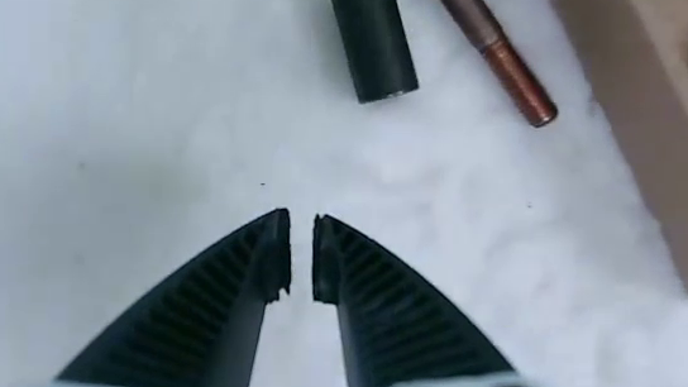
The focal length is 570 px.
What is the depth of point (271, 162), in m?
0.173
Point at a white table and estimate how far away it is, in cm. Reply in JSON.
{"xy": [98, 92], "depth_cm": 17.0}
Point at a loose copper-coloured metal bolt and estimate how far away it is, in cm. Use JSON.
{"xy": [474, 17], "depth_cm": 16.7}
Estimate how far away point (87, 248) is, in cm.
17.2
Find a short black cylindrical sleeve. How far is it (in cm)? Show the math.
Pixel: (373, 37)
Edge pixels: (343, 43), (403, 27)
Span in the image = sqrt((403 - 343)**2 + (43 - 27)**2) = 62 px
Physical span ~ 1.8 cm
Depth = focal length * physical span / span in the image = 570 * 1.8 / 62 = 16.5 cm
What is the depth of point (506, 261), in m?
0.173
